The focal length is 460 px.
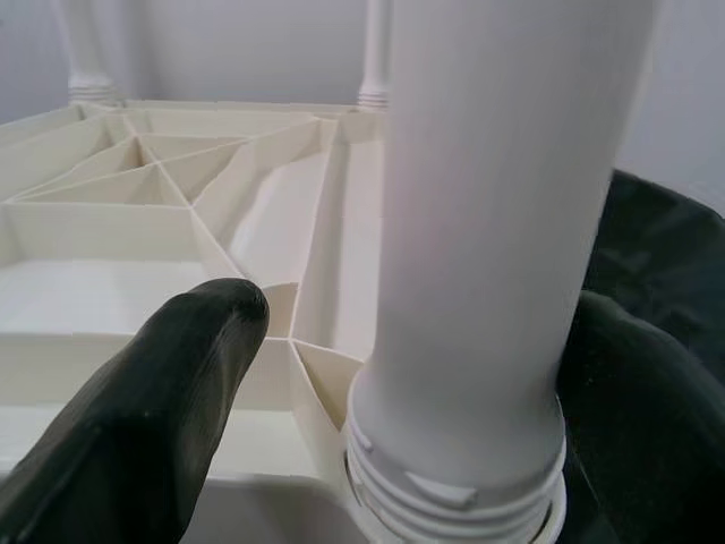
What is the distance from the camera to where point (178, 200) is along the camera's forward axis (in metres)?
0.268

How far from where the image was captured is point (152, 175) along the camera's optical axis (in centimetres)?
29.2

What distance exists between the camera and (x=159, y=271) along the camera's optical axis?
0.799 feet

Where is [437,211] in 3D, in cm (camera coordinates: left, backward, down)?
(-1.0, -6.6, -0.8)

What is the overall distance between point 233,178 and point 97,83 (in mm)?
248

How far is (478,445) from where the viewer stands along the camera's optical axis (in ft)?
0.262

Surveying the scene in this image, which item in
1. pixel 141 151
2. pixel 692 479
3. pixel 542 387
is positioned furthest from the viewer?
pixel 141 151

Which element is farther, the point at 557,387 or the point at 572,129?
the point at 557,387

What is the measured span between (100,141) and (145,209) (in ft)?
0.739

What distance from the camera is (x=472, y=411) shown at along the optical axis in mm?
77

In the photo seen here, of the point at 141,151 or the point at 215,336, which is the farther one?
the point at 141,151

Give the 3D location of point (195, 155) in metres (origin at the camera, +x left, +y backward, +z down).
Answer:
(0.119, -0.323, -0.078)

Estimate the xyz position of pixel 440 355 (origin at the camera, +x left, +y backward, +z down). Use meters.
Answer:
(-0.012, -0.074, 0.014)

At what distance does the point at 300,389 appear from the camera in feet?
0.452

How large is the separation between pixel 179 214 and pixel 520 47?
216mm

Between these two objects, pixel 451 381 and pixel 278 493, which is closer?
pixel 451 381

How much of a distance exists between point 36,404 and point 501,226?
0.164 metres

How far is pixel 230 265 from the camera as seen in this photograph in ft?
0.671

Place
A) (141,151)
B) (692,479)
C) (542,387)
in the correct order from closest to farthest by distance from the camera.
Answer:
(692,479) → (542,387) → (141,151)

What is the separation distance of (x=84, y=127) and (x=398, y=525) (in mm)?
430

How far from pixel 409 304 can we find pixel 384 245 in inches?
0.42

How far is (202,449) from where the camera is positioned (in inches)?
2.71

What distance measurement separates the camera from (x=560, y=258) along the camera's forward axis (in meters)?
0.068
